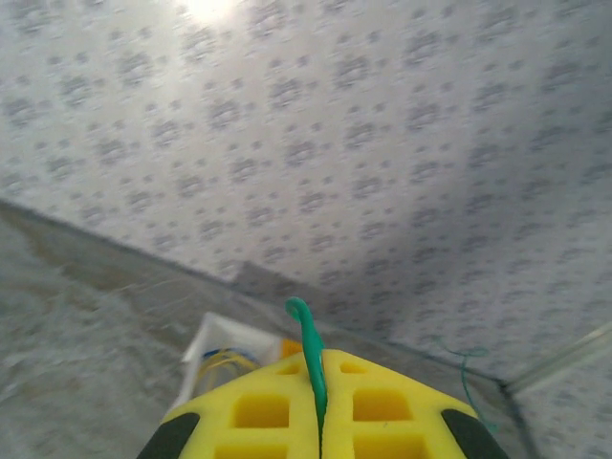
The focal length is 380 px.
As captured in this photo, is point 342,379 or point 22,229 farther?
point 22,229

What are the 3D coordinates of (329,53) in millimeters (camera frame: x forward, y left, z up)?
(451, -23, 214)

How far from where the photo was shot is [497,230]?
2.082ft

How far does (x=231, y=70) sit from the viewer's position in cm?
46.0

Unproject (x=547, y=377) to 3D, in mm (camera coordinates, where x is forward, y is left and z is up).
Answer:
(888, -566, -352)

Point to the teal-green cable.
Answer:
(308,338)

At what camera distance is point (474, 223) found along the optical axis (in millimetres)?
623

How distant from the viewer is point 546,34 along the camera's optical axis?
44.3 centimetres

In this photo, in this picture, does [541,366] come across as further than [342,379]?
Yes

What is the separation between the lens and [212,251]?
0.649 metres

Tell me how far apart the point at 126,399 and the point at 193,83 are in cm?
40.8

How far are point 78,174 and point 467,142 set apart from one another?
0.565 meters

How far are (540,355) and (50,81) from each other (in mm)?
1082

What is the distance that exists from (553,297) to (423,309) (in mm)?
263

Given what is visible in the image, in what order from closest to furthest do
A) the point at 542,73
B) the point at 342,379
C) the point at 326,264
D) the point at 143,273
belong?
the point at 342,379 < the point at 542,73 < the point at 143,273 < the point at 326,264

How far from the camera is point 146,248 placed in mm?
642

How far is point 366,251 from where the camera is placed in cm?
65.9

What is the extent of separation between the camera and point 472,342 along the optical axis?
845mm
